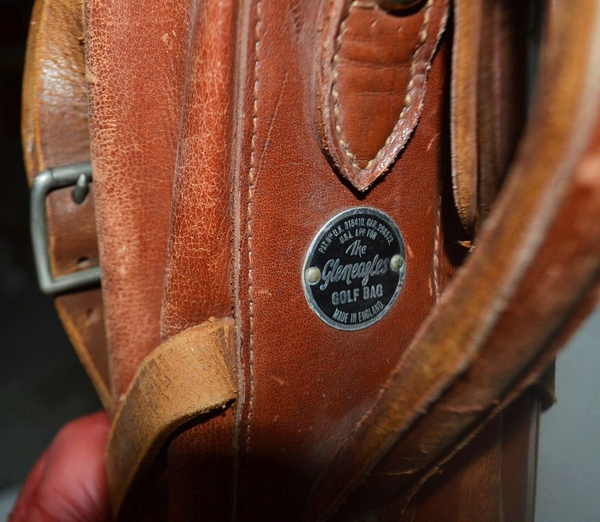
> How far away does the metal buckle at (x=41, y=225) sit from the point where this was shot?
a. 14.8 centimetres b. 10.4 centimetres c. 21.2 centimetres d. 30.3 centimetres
d
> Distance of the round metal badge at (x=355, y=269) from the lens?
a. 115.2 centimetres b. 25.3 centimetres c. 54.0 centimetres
b
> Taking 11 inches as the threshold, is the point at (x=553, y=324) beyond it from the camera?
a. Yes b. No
b
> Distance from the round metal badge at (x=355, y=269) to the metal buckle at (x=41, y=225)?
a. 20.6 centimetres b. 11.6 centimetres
b
